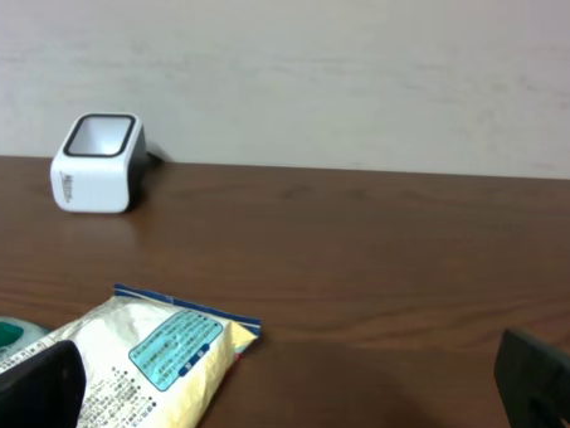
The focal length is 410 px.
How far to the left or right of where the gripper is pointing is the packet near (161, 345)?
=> 7.7cm left, roughly.
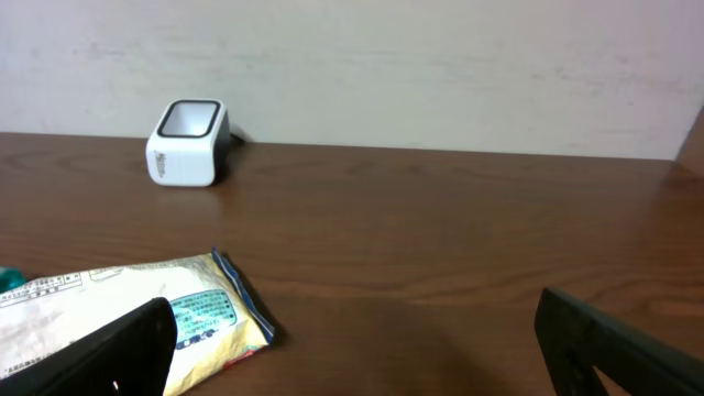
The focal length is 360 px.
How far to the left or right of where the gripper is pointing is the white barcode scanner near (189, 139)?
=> 20.4cm left, roughly.
